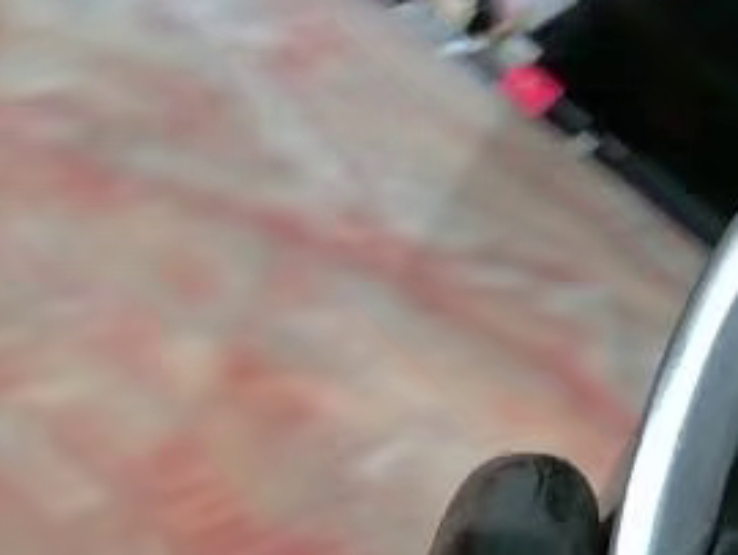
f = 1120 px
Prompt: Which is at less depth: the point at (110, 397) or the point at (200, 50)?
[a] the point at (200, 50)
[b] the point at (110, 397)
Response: b

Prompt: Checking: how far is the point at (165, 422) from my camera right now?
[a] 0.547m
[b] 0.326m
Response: b

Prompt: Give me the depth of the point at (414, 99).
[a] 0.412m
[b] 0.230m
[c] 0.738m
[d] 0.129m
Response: c

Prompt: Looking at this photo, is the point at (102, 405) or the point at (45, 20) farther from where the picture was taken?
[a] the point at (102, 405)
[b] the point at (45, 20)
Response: b

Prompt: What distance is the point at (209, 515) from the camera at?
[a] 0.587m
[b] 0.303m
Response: b

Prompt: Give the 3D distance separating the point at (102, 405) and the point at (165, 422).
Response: 0.018m.

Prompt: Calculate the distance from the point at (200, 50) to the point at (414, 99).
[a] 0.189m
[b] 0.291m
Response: a

